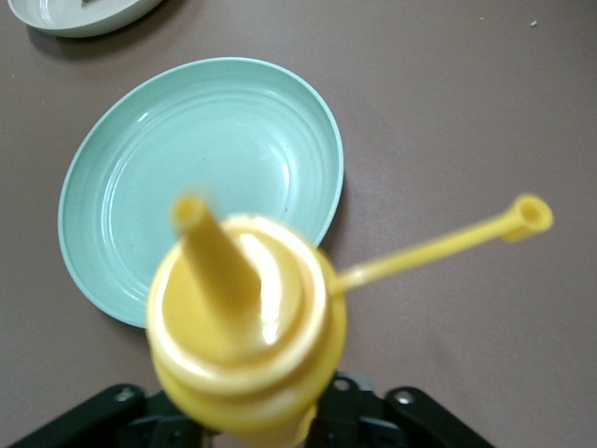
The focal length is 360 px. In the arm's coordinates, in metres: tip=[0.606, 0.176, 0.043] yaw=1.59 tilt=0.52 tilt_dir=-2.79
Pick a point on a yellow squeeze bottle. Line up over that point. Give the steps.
Yellow squeeze bottle: at (247, 308)
Spot straight below the gripper: (297, 359)
Error right in the image ≈ 0.008 m (as if seen from straight overhead; perspective puts the point's pixel left of the landing spot)
Error up in the image ≈ 0.011 m
Image right, in the arm's axes = (cos(yaw), sin(yaw)) = (cos(1.59), sin(1.59)) = (-0.019, 1.000)
Image up, in the arm's axes = (-sin(yaw), cos(yaw)) = (-1.000, -0.019)
Move = error right × image right + error up × image up = 0.008 × (-0.019, 1.000) + 0.011 × (-1.000, -0.019) = (-0.011, 0.008) m
New position = tip + move = (0.606, 0.176) + (-0.011, 0.008) = (0.595, 0.184) m
Length of the move = √((-0.011)² + 0.008²) = 0.014 m
Lined up to begin with (within 0.02 m)? 0.014 < 0.02, so yes
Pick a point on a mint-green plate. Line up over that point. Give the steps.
Mint-green plate: at (233, 130)
Spot straight below the gripper: (297, 359)
Error right in the image ≈ -0.045 m
Error up in the image ≈ 0.161 m
Image right, in the arm's axes = (cos(yaw), sin(yaw)) = (cos(1.59), sin(1.59)) = (-0.019, 1.000)
Image up, in the arm's axes = (-sin(yaw), cos(yaw)) = (-1.000, -0.019)
Move = error right × image right + error up × image up = -0.045 × (-0.019, 1.000) + 0.161 × (-1.000, -0.019) = (-0.160, -0.048) m
New position = tip + move = (0.606, 0.176) + (-0.160, -0.048) = (0.446, 0.128) m
Length of the move = √((-0.160)² + (-0.048)²) = 0.167 m
Lined up to begin with (within 0.02 m)? 0.167 ≥ 0.02, so no
